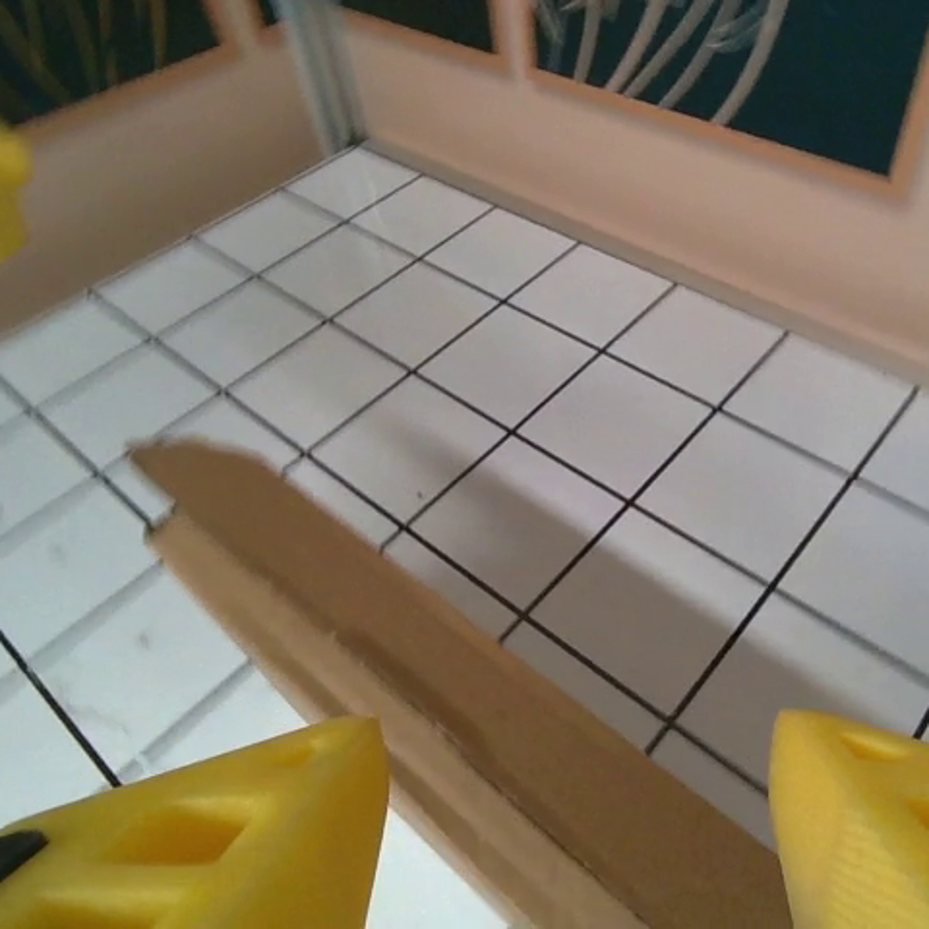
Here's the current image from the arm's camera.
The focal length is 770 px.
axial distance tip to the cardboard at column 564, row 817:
6 centimeters.
